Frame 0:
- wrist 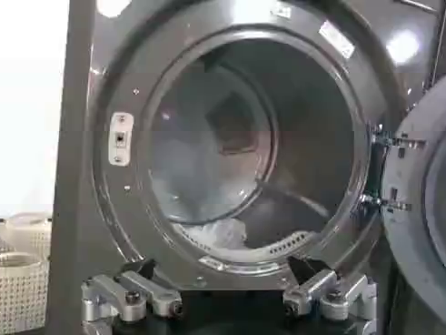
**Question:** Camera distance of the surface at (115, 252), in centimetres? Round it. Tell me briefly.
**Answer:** About 18 cm.

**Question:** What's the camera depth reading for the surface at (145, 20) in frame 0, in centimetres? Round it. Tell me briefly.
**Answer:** 18 cm, roughly.

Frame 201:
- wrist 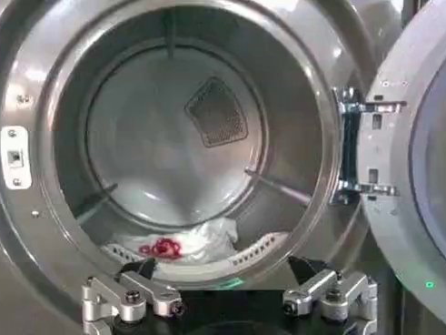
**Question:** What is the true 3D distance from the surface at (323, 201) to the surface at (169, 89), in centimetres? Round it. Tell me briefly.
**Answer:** Estimated: 16 cm.

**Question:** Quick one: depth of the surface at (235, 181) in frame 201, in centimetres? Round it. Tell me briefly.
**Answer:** Its depth is about 27 cm.

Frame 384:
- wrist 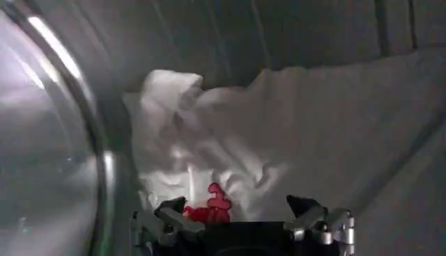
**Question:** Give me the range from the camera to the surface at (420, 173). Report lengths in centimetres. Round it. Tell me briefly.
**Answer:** About 23 cm.

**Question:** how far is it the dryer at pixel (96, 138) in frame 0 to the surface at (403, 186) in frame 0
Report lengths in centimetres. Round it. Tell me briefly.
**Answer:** The distance is about 21 cm.

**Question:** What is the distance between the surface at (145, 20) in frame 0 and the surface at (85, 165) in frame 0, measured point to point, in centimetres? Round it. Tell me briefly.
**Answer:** 9 cm or so.

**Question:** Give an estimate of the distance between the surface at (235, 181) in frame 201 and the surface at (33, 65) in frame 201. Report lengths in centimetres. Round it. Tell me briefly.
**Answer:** My estimate is 18 cm.

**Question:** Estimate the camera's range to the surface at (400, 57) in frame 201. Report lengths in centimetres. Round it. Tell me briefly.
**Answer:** Maybe 19 cm.

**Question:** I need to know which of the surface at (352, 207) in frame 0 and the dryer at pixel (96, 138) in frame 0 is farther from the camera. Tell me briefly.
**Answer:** The surface at (352, 207) in frame 0 is further.

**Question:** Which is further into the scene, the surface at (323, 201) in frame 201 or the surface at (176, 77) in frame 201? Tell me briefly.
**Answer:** The surface at (176, 77) in frame 201, I'd say.

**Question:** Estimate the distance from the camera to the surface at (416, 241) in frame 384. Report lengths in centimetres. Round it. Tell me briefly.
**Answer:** Approximately 23 cm.

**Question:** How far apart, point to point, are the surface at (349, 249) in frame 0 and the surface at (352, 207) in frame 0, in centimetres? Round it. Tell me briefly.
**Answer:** approx 3 cm

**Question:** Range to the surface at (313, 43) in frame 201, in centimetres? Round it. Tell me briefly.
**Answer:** Estimated at 21 cm.

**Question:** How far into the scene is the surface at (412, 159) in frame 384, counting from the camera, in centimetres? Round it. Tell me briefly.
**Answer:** About 23 cm.

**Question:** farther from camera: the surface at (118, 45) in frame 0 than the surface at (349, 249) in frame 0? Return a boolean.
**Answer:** False

